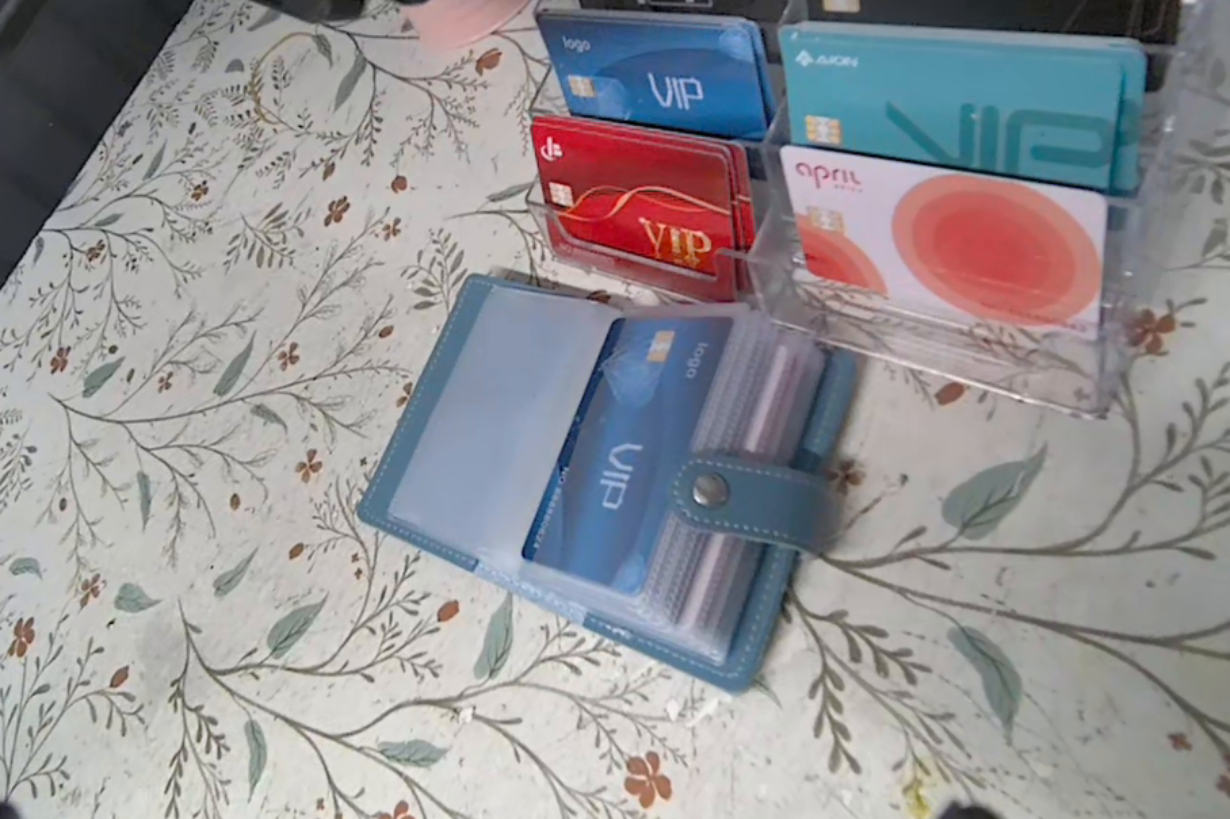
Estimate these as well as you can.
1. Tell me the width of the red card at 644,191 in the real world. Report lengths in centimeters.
4.6 cm
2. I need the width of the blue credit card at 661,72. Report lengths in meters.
0.034 m
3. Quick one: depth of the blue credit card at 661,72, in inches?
11.9 in
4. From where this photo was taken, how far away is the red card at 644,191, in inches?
12.3 in
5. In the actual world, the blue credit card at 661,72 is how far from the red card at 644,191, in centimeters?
3.7 cm
